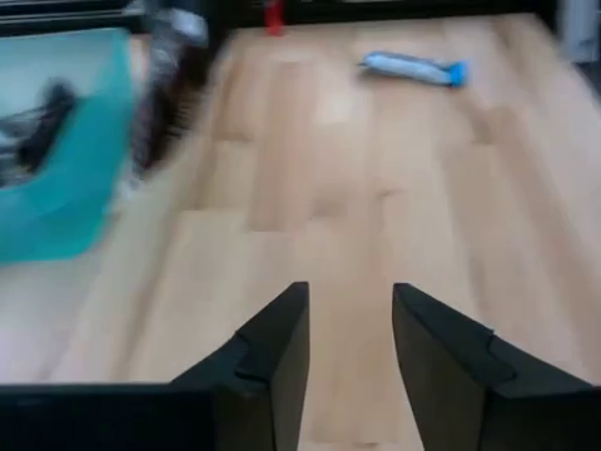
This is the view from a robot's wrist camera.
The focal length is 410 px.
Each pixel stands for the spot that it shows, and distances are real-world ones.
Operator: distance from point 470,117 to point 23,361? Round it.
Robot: 34 cm
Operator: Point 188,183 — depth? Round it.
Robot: 29 cm
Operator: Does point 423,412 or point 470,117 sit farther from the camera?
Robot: point 470,117
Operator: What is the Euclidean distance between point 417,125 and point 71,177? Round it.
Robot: 24 cm
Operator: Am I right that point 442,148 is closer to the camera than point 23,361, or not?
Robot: no
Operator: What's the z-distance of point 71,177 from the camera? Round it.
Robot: 23 cm
